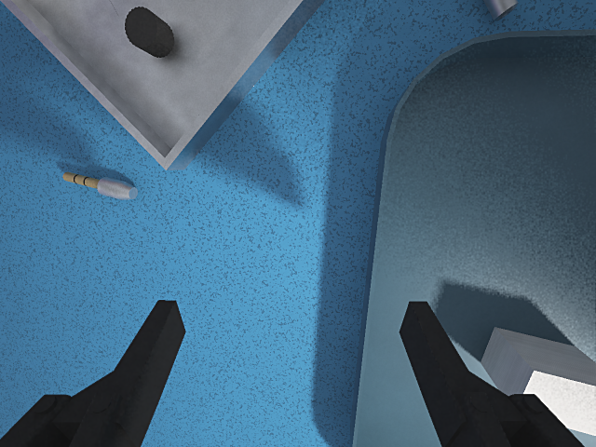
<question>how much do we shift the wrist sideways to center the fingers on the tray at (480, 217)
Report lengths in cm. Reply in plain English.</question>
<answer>To be in line with the tray at (480, 217), the fingertips should slide 10 centimetres right.</answer>
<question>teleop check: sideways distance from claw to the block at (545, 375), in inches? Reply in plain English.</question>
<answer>The lateral shift required before the jaws line up with the block at (545, 375) is 5 inches right.</answer>
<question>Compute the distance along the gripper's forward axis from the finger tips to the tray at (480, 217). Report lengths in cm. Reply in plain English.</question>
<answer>The along-axis distance from the fingertips to the tray at (480, 217) works out to 5 centimetres.</answer>
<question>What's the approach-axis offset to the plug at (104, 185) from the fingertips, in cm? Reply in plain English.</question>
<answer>The axial distance from the jaws to the plug at (104, 185) is 9 centimetres.</answer>
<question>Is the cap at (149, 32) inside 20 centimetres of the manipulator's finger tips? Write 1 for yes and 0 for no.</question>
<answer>1</answer>
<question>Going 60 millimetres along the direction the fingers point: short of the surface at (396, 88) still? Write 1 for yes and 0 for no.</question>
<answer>1</answer>
